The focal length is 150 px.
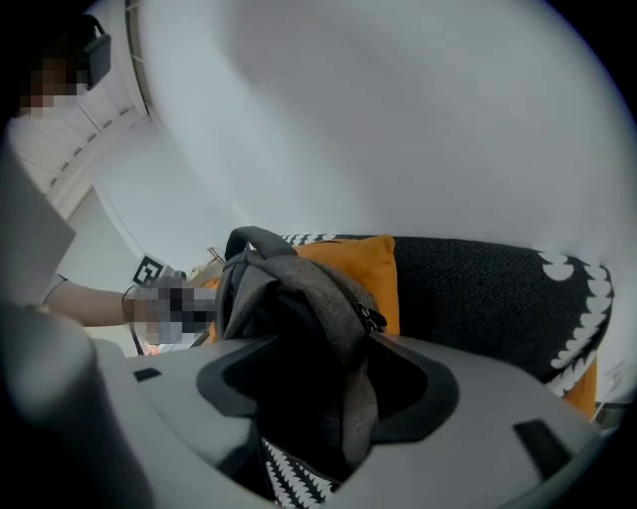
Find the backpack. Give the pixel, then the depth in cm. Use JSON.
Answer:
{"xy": [300, 299], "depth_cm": 8.7}

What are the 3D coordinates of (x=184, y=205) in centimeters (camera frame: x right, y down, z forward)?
(-147.8, -53.8, 126.6)

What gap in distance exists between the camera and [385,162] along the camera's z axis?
6.90 inches

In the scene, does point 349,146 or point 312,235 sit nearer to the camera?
point 349,146

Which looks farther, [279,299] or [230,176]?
[230,176]

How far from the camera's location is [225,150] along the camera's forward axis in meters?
0.438

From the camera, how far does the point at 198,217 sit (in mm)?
1376

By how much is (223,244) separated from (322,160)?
69.16 inches

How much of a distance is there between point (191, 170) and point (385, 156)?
1609 mm

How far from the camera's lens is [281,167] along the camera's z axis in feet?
1.062

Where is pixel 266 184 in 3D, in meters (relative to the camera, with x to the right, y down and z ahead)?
(-0.167, -0.217, 0.426)

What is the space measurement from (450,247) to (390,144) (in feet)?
0.543

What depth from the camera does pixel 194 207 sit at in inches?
52.50

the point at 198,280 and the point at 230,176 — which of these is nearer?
the point at 230,176

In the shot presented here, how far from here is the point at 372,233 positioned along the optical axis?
0.284 m

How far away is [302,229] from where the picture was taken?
47.2 cm

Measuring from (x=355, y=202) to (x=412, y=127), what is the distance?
151 mm

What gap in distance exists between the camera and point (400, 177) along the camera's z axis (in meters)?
0.176
